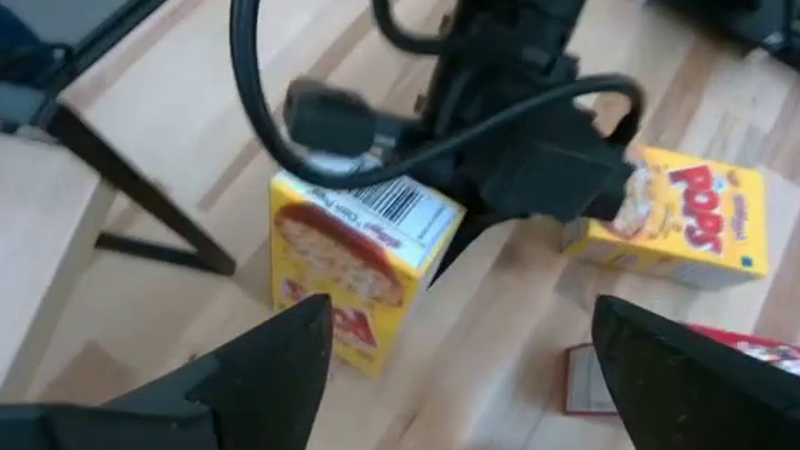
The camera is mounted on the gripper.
the yellow cereal box at (685, 235) L-R distance from jaws ... Right: 0.153 meters
